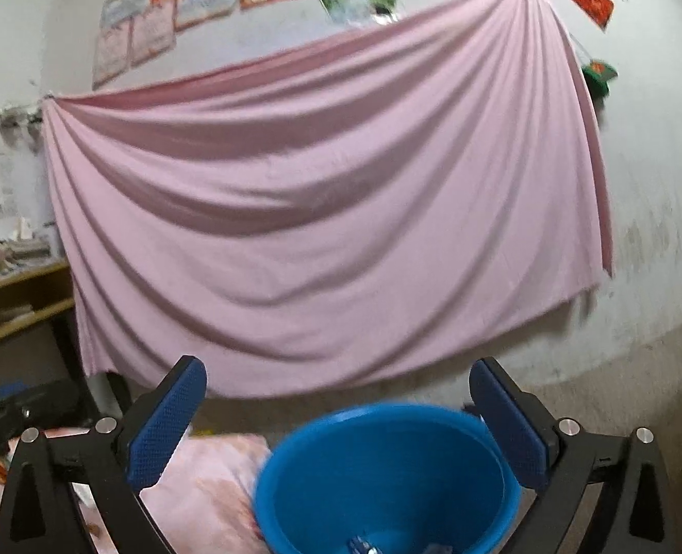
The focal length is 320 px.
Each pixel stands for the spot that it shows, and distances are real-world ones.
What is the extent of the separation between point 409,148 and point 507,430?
2.609 ft

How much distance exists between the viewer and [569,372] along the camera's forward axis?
935 mm

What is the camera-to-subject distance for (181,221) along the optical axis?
0.82 meters

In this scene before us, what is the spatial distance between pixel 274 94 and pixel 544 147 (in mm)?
775

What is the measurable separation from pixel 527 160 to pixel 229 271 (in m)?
0.89

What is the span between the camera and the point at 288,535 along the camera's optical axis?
244 mm

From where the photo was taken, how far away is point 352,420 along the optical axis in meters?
0.39

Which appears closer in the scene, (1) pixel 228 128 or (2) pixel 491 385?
(2) pixel 491 385

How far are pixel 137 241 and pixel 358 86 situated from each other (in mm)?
770

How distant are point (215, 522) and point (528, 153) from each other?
0.99m

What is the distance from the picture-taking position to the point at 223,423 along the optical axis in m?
1.02

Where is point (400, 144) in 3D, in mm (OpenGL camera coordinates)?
(154, 340, -759)

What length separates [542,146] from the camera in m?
0.72

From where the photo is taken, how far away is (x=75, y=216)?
0.76m

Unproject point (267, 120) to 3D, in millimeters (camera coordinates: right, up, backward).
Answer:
(-192, 412, -751)

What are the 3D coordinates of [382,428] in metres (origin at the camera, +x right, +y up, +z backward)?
(0.056, -0.202, -0.387)

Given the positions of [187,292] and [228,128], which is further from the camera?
[187,292]

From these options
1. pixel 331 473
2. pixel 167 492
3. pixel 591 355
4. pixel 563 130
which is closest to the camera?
pixel 167 492

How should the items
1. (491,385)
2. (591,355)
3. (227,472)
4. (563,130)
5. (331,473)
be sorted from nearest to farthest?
(491,385) → (227,472) → (331,473) → (563,130) → (591,355)

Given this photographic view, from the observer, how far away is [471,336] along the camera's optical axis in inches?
32.31

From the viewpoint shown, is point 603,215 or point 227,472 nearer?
point 227,472

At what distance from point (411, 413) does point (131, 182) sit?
0.95 meters

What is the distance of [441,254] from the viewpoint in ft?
2.63
